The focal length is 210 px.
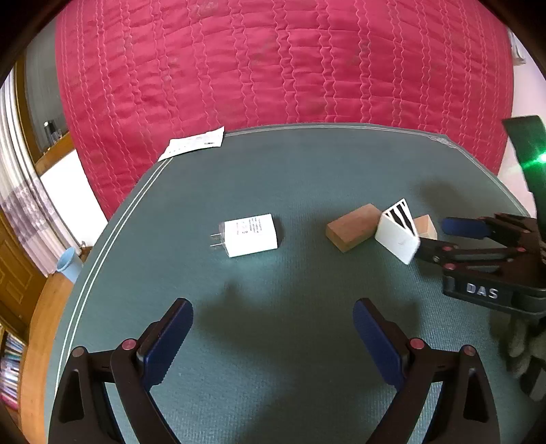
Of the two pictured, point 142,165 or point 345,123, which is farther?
point 142,165

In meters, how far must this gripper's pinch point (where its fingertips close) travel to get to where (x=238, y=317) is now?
0.037

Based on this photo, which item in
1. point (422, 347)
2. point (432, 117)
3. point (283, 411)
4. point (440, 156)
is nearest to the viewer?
point (422, 347)

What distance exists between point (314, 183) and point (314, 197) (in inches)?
1.22

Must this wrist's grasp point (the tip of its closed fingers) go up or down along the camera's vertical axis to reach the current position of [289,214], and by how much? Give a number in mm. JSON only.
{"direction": "up", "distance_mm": 62}

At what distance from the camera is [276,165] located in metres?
0.298

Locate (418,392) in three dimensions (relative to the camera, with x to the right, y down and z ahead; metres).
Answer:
(0.044, 0.046, 0.040)

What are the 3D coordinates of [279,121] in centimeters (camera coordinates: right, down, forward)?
(1.1, -29.7, 46.9)

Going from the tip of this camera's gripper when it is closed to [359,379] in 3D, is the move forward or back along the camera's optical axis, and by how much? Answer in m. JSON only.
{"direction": "back", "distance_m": 0.026}

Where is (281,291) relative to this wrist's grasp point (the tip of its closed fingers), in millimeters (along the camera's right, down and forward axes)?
(5, 4, 27)

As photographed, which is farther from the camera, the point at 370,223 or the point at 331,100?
the point at 331,100

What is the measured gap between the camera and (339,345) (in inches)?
4.85

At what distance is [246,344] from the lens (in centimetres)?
13.0

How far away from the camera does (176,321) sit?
0.088 metres

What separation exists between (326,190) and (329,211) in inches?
1.61

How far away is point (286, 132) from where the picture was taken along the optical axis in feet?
1.315

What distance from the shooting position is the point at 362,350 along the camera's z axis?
0.118m

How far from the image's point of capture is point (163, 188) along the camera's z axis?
0.296 meters

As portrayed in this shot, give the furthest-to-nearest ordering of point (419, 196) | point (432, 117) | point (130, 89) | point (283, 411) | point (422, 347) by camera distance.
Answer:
point (432, 117) > point (130, 89) > point (419, 196) > point (283, 411) > point (422, 347)

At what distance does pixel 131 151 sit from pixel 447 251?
721 millimetres

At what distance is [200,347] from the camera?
0.426 feet

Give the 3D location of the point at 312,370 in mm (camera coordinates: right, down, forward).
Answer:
(24, 82, 114)

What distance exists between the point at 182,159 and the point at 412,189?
1.334 feet

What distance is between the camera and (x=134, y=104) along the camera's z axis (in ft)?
1.292

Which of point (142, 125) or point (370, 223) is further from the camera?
point (142, 125)

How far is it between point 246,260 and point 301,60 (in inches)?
19.14

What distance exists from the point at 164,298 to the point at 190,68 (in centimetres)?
52.2
